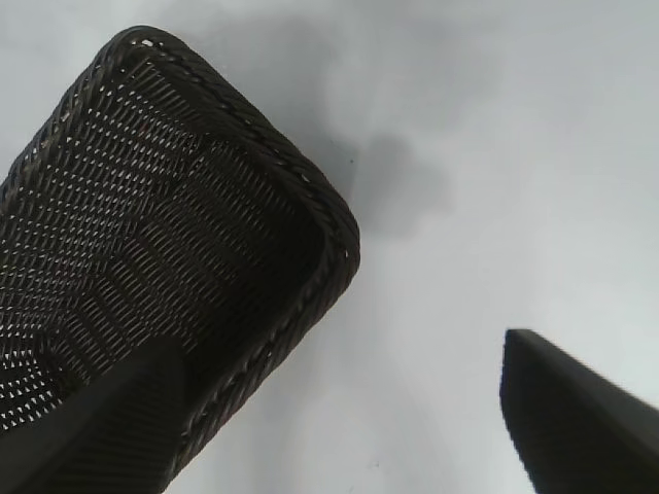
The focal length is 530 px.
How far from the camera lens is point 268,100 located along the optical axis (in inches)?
15.12

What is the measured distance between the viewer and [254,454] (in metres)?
0.35

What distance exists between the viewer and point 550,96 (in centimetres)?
33.0

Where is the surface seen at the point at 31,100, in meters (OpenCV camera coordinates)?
(-0.252, -0.113, 0.446)

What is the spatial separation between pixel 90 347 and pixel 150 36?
0.22 metres

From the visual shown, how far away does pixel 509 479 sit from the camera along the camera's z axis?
0.31m

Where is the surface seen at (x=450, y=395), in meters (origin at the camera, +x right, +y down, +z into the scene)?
(0.071, 0.097, 0.321)

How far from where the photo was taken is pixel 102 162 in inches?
13.63

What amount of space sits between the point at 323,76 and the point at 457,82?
9.3 centimetres

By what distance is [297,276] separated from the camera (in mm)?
353

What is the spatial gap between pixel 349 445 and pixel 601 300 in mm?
175

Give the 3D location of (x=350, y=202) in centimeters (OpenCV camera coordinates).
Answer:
(1.2, -2.2, 35.5)

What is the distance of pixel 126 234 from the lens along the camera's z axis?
390 millimetres

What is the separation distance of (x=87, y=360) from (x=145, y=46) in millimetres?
225

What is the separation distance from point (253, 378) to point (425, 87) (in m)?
0.22

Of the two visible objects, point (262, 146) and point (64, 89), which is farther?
point (64, 89)

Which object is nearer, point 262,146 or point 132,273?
point 262,146

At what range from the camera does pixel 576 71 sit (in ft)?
1.07

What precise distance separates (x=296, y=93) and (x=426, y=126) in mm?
98

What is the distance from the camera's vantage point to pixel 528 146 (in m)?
0.33
